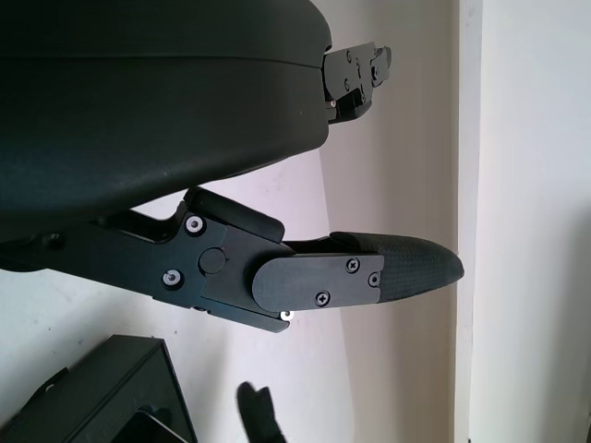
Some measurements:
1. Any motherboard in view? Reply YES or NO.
NO
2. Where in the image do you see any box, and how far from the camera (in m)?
column 111, row 392, 0.144 meters
